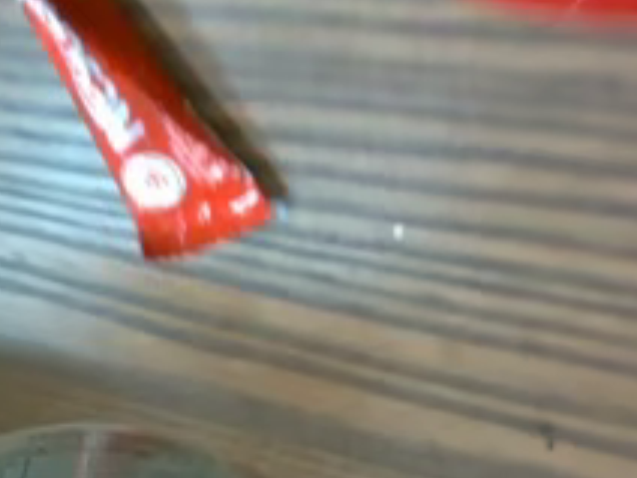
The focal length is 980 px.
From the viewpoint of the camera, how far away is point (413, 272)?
0.771 ft

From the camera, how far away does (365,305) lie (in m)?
0.24

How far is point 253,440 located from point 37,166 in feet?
0.33

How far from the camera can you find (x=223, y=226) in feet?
0.76

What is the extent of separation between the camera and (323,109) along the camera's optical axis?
222 mm

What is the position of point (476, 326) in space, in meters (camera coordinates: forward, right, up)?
(0.237, 0.034, -0.020)

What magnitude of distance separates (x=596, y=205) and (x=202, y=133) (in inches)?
3.28

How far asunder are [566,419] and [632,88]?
0.08m

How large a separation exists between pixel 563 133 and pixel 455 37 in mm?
28

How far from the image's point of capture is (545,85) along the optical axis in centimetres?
20.4

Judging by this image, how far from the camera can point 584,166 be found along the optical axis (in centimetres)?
20.9

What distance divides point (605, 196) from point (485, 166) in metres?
0.02

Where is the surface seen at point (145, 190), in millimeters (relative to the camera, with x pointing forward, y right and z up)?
(229, -41, 11)

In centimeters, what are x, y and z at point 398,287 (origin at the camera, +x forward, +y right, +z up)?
(23.9, 1.7, -1.2)

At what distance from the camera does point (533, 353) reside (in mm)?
235

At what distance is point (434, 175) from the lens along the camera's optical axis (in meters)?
0.22

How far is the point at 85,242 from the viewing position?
0.27m
